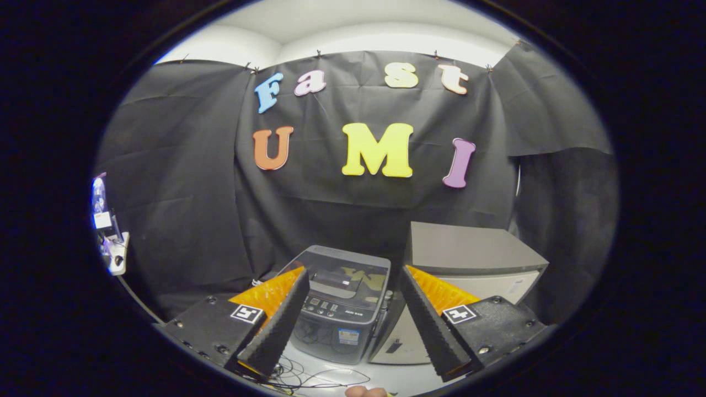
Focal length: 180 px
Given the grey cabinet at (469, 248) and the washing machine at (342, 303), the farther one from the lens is the washing machine.
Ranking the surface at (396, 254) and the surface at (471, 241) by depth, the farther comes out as the surface at (396, 254).
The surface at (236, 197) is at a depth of 102.3 centimetres.
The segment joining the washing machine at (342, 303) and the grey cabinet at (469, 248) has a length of 39.9 centimetres.
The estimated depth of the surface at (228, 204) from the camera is 95.2 centimetres.
